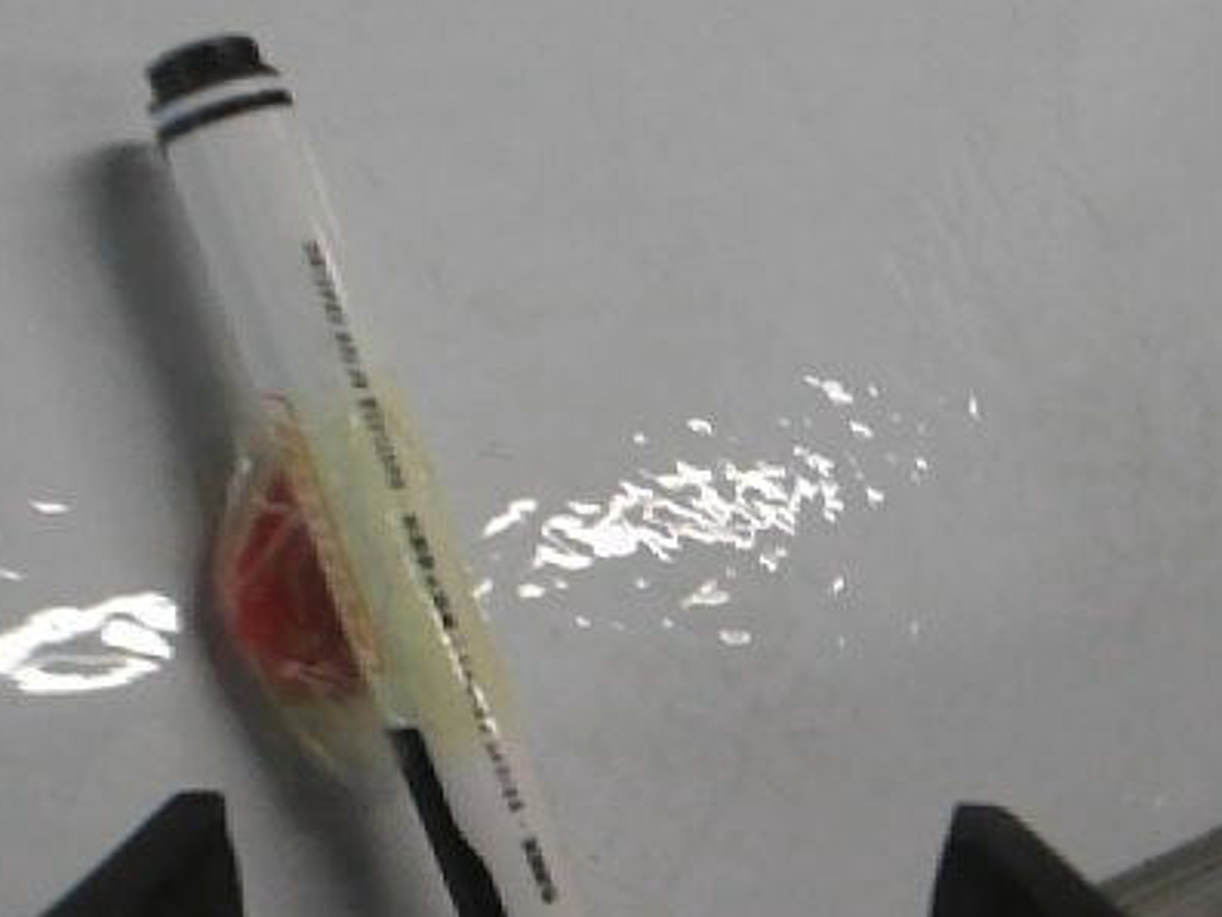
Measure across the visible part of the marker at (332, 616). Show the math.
Actual size ≈ 2.9 cm
Edge pixels: (247, 648), (464, 568)
Apparent size = √((464 − 247)² + (648 − 568)²) = 231 px
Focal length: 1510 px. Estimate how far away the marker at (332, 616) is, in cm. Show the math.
Depth = focal length × actual size ÷ apparent size = 1510 × 2.9 ÷ 231 = 19.0 cm
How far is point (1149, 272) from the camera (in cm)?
30.9
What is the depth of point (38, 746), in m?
0.179
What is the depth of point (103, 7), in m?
0.186
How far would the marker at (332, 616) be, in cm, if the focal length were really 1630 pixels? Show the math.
Depth = focal length × actual size ÷ apparent size = 1630 × 2.9 ÷ 231 = 20.5 cm
